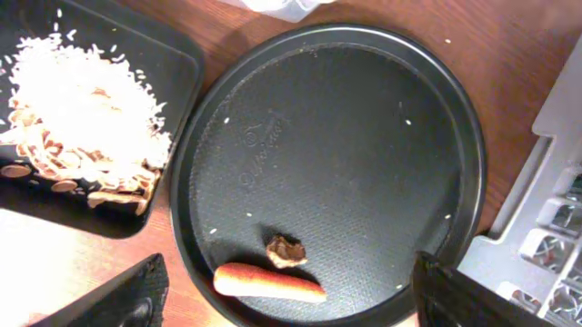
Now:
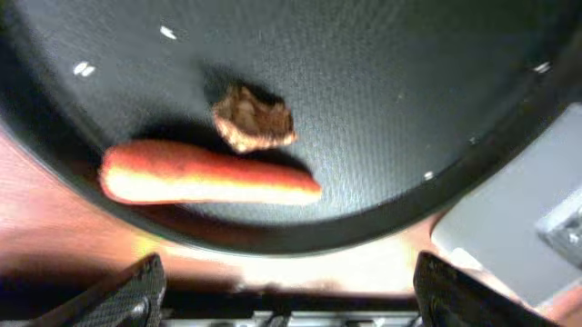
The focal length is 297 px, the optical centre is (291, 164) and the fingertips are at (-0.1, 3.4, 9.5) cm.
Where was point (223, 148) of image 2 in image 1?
[270, 267]
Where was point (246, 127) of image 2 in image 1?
[282, 255]
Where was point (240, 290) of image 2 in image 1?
out of view
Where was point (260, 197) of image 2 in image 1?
[291, 296]
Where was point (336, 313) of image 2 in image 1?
out of view
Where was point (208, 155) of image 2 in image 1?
[263, 270]
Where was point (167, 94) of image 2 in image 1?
[245, 240]
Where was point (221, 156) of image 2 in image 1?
[270, 272]
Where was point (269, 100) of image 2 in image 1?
[292, 241]
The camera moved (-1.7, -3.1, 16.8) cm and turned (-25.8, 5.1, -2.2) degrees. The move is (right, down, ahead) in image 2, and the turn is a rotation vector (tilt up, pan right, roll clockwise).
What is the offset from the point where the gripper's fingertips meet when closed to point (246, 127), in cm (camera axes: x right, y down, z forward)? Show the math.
Match in image 1: (282, 255)
Lens distortion: small, but the parallax is too slight for a reliable depth
Depth ~ 15.2 cm
Right of the camera = (x - centre x) * depth / focal length = (246 - 291) * 15.2 / 297 = -2.3 cm
Down from the camera = (y - centre y) * depth / focal length = (127 - 164) * 15.2 / 297 = -1.9 cm
Offset = (right, down, depth) - fingertips = (-2.3, -1.9, 15.2) - (-0.1, 3.4, 9.5) = (-2.2, -5.3, 5.7) cm
Would closing now pinch that exact spot? no
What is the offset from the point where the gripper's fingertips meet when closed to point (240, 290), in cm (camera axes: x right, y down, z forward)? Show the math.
Match in image 1: out of view, so can't triangulate
Depth ~ 27.1 cm
Right of the camera = (x - centre x) * depth / focal length = (240 - 291) * 27.1 / 297 = -4.7 cm
Down from the camera = (y - centre y) * depth / focal length = (290 - 164) * 27.1 / 297 = 11.5 cm
Offset = (right, down, depth) - fingertips = (-4.7, 11.5, 27.1) - (-0.1, 3.4, 9.5) = (-4.6, 8.1, 17.6) cm
Would closing now pinch that exact spot? no
